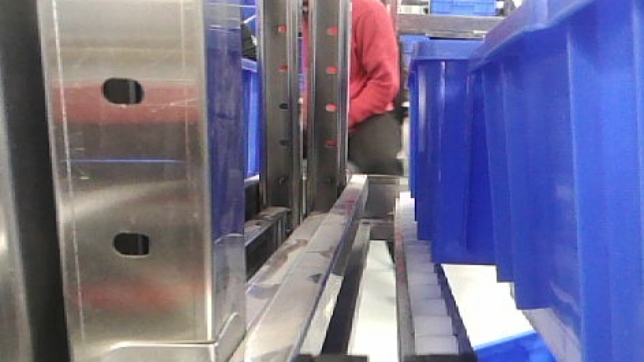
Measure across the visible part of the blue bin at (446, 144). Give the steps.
Actual span ≈ 18.1 cm
Edges: (440, 39), (454, 263)
Apparent span = √((454 - 440)² + (263 - 39)²) = 224 px
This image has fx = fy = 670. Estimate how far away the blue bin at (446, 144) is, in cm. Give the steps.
Distance = focal length · actual span / apparent span = 670 · 18.1 / 224 = 54.1 cm
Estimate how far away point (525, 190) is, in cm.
35.7
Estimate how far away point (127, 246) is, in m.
0.22
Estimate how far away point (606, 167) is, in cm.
23.0
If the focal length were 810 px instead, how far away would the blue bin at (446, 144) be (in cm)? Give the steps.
Distance = focal length · actual span / apparent span = 810 · 18.1 / 224 = 65.5 cm
